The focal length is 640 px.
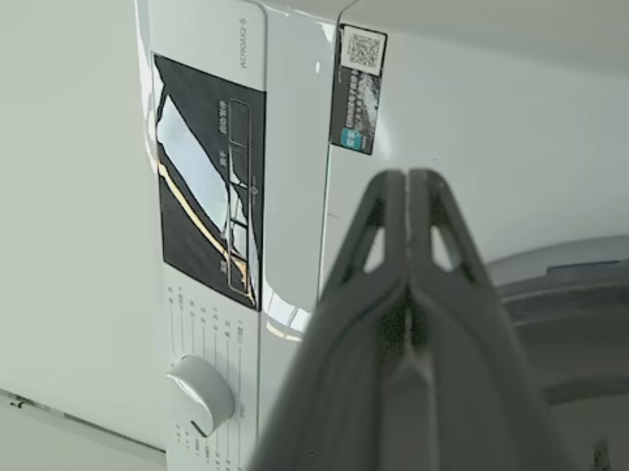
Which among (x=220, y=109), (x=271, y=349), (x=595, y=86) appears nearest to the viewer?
(x=595, y=86)

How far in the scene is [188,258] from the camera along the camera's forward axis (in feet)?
1.51

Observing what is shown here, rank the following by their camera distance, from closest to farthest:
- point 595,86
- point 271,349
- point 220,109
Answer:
point 595,86, point 220,109, point 271,349

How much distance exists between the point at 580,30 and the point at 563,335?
0.508 feet

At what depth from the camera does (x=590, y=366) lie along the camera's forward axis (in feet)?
1.06

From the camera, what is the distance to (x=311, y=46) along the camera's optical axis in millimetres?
329

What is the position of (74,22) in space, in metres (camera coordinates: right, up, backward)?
(-0.418, 0.373, -1.142)

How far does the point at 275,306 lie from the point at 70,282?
1197 millimetres

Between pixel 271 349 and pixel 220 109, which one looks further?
pixel 271 349

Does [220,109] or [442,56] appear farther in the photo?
[220,109]

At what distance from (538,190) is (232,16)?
187 mm

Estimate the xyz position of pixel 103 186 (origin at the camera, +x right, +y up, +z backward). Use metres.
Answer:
(-0.413, 0.100, -1.322)

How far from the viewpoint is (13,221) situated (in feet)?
4.87

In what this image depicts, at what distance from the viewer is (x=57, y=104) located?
1.26 meters

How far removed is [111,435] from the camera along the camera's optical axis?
1.87 meters

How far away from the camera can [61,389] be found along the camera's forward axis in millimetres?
1759

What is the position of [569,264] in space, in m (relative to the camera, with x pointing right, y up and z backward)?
(0.125, -0.015, -0.309)

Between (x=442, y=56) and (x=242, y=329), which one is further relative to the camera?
(x=242, y=329)

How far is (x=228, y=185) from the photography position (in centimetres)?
40.6

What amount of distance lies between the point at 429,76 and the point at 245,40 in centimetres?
10.5

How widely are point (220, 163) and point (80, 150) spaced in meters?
0.99

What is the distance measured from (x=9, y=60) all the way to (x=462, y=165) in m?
1.17

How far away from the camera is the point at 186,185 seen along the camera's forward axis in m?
0.43
